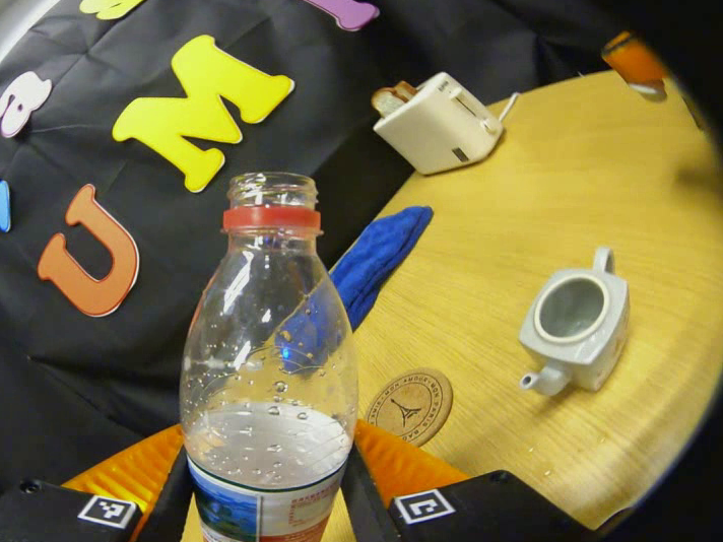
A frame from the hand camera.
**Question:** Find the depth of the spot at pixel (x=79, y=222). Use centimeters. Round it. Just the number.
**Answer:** 51

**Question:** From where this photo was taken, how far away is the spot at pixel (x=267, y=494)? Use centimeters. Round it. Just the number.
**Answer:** 7

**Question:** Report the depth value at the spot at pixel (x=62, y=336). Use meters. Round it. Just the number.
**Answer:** 0.51

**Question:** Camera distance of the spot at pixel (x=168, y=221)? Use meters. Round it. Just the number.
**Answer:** 0.57

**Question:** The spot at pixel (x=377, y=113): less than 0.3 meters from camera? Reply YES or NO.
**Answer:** NO

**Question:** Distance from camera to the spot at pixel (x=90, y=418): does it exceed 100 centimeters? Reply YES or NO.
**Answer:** NO

